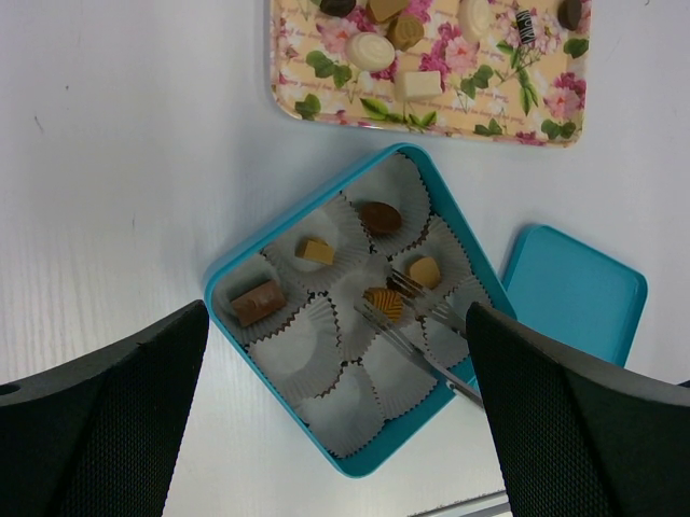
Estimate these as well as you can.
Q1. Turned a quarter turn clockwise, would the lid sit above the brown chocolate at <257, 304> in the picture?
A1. no

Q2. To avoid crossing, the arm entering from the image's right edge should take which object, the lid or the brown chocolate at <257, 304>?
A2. the lid

